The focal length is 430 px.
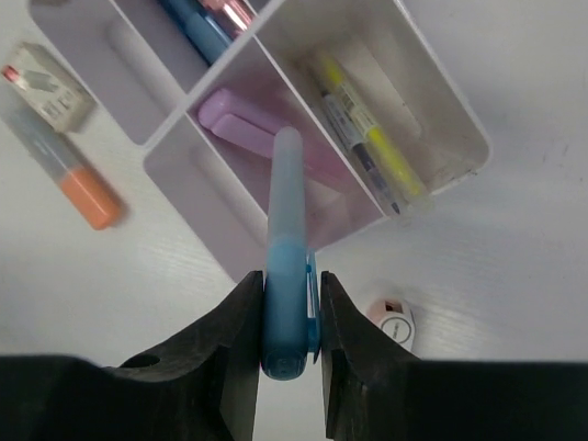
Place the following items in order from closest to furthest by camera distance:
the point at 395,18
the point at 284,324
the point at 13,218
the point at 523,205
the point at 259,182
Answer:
1. the point at 284,324
2. the point at 395,18
3. the point at 259,182
4. the point at 523,205
5. the point at 13,218

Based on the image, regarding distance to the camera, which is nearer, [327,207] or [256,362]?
[256,362]

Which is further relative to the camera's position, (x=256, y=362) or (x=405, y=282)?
(x=405, y=282)

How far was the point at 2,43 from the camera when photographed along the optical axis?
0.30m

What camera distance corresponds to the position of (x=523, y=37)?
0.26 metres

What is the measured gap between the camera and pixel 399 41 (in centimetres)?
17.9

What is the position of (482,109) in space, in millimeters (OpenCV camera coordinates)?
(121, -72, 273)

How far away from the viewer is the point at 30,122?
0.31 metres

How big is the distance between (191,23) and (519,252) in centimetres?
26.3

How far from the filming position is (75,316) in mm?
353

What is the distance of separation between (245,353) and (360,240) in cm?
23.4

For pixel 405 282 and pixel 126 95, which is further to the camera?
pixel 405 282

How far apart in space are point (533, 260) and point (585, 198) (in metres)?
0.05

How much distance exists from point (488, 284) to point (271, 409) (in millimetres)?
293

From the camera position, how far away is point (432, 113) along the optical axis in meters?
0.21

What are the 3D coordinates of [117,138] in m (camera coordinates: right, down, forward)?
(-0.125, -0.058, 0.310)

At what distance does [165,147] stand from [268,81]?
0.219ft

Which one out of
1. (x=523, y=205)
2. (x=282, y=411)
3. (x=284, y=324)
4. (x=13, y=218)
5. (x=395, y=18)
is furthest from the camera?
(x=13, y=218)

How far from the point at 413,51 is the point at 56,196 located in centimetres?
28.1

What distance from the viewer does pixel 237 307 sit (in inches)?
4.14

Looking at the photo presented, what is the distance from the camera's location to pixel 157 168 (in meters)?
0.25

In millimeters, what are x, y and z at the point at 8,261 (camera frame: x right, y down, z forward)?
(-228, 33, 348)

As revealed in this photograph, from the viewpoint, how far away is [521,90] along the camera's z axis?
26.7cm
